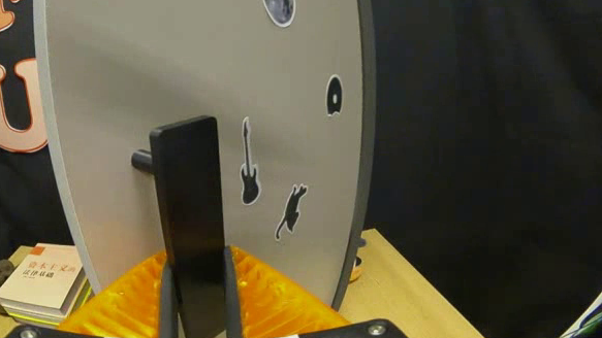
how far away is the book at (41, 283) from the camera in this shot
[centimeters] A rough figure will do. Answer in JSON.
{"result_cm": 49}

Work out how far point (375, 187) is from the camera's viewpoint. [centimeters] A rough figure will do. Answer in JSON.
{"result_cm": 101}

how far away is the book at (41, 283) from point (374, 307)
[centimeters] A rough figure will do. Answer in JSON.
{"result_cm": 68}

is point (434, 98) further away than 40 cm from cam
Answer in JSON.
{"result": true}

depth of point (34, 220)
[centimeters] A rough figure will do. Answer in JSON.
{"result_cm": 75}

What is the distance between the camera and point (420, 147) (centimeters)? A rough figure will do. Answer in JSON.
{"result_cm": 98}

